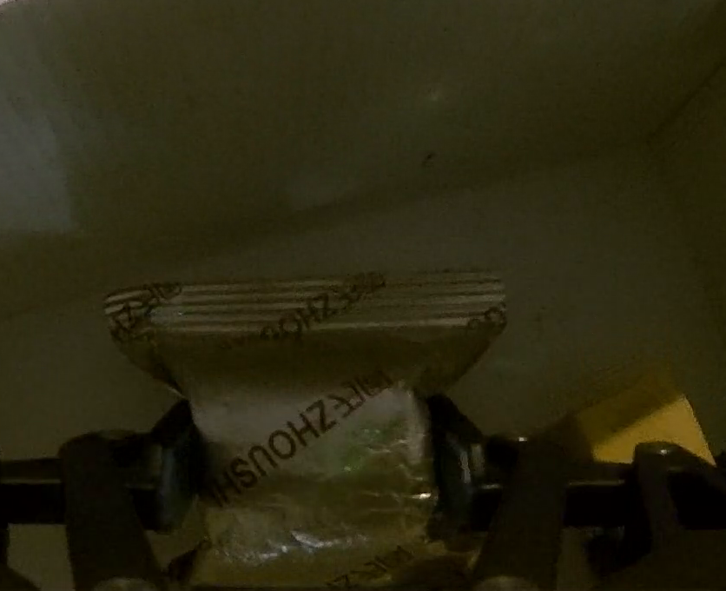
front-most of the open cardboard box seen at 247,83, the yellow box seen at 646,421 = The open cardboard box
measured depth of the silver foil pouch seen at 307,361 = 136 mm
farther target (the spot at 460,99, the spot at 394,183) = The spot at 394,183
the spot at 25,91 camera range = 90 mm
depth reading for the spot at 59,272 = 149 mm
